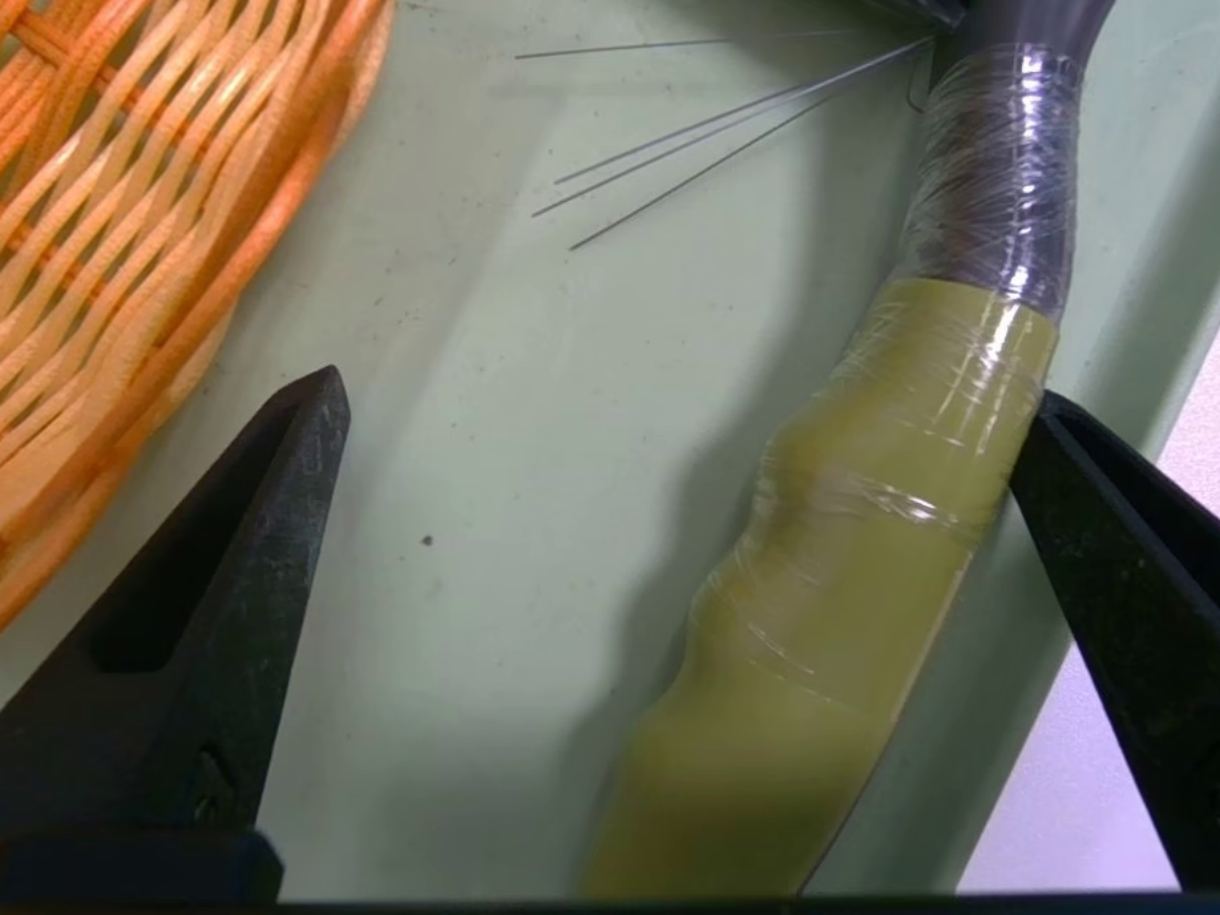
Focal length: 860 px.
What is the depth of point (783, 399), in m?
0.124
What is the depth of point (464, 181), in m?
0.124
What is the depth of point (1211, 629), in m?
0.077
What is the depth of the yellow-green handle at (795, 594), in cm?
9.8
